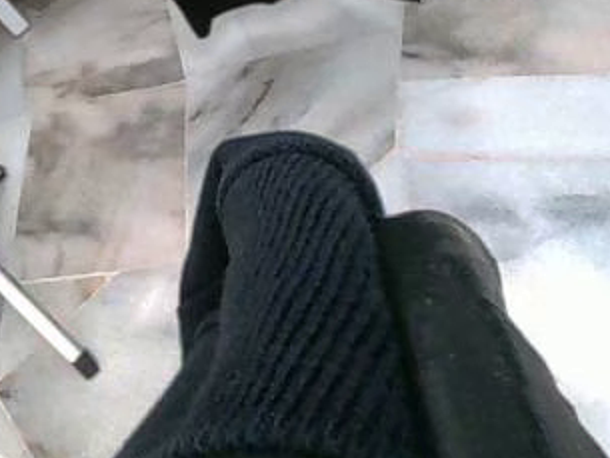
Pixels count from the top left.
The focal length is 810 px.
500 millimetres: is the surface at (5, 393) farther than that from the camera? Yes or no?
yes

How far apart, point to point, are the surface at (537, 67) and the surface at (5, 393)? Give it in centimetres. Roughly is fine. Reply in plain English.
The straight-line distance between the surface at (537, 67) and the surface at (5, 393) is 80 centimetres.

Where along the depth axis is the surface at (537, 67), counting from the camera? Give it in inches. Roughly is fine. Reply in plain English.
The surface at (537, 67) is at a depth of 40 inches.

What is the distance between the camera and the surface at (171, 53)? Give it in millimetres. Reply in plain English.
In camera coordinates, the surface at (171, 53) has a depth of 1292 millimetres.

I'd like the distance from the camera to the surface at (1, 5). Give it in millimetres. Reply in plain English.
The camera sees the surface at (1, 5) at a depth of 1416 millimetres.

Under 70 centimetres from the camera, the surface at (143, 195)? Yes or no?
no

